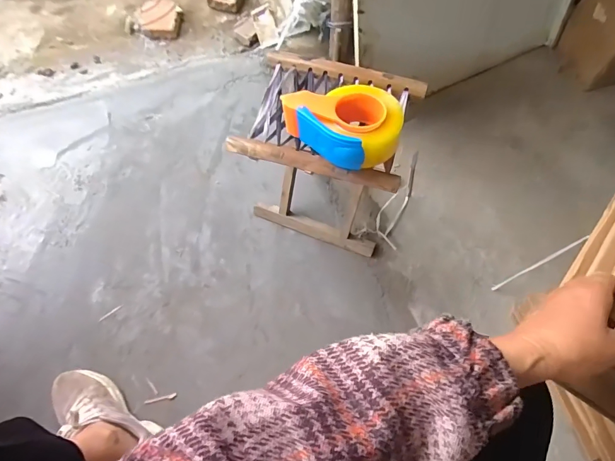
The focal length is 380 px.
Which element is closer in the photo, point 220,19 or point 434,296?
point 434,296

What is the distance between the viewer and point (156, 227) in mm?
865

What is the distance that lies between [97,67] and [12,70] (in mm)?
231

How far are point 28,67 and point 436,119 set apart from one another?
109.6 centimetres

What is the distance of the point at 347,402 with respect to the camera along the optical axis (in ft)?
0.74

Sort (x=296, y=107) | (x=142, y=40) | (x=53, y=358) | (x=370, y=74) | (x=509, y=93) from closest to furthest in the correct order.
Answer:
1. (x=296, y=107)
2. (x=370, y=74)
3. (x=53, y=358)
4. (x=509, y=93)
5. (x=142, y=40)

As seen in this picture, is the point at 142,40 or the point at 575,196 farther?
the point at 142,40

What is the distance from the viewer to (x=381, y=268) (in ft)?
2.62

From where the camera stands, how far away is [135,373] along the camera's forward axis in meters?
0.74

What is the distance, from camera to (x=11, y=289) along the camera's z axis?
83.6 centimetres

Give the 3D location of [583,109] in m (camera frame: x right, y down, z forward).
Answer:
(0.691, -0.300, 0.933)

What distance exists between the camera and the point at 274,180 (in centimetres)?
91.1

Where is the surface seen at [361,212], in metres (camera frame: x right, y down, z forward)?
(0.121, -0.038, 0.848)

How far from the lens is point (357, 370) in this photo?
0.24 metres

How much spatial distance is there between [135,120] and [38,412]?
0.66 meters

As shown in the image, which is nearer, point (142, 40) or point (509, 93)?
point (509, 93)

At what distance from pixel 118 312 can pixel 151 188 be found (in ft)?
0.98

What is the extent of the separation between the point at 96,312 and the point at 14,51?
85.3 centimetres

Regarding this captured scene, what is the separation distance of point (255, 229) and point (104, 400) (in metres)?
0.42

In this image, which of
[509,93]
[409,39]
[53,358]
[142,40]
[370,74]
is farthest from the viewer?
[142,40]

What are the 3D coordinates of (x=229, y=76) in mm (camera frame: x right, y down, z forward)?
(-198, -393, 1036)

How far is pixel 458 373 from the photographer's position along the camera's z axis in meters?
0.23

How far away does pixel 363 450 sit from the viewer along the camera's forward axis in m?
0.20
